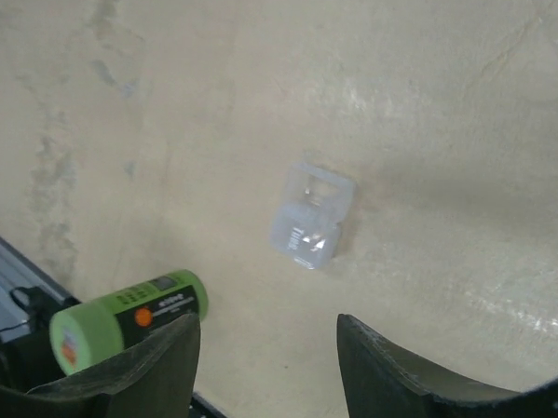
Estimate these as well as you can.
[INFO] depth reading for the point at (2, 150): 52.3 cm
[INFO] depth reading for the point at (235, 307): 32.1 cm
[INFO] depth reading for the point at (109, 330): 26.5 cm
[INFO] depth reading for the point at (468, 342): 22.2 cm
